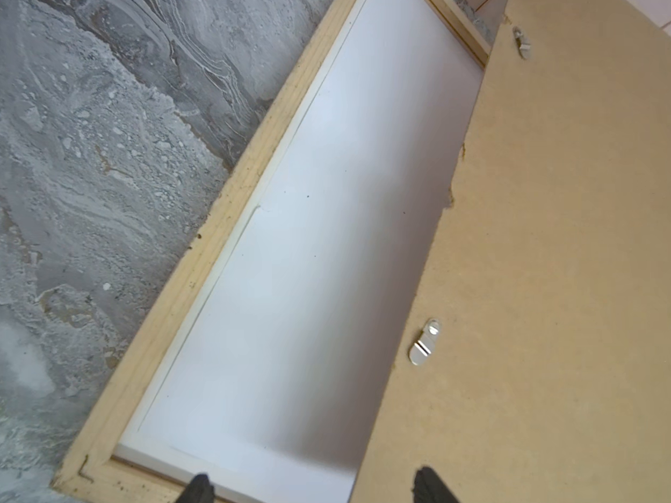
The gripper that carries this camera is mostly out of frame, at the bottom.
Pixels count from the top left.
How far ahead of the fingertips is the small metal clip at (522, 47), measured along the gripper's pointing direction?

7.2 inches

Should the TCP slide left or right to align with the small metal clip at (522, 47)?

Right

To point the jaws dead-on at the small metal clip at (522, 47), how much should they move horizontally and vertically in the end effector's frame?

Right: 4.9 inches, up: 4.3 inches

